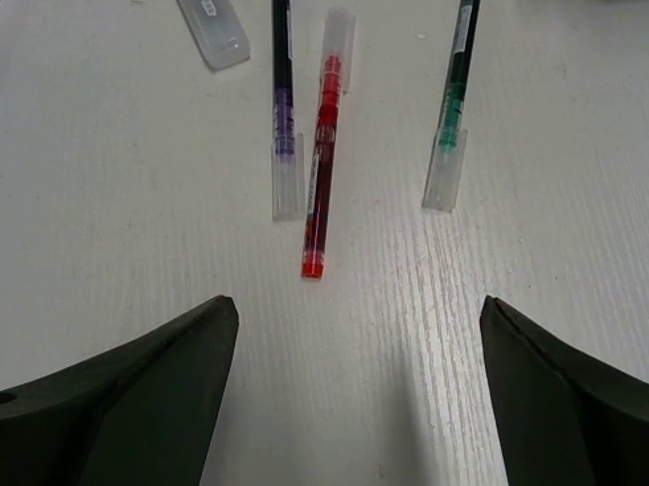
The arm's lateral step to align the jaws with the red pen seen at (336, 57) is 0.017 metres left.
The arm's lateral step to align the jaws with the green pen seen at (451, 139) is 0.040 metres right.
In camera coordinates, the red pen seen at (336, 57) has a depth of 0.264 metres.
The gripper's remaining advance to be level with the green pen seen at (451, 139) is 0.121 metres.
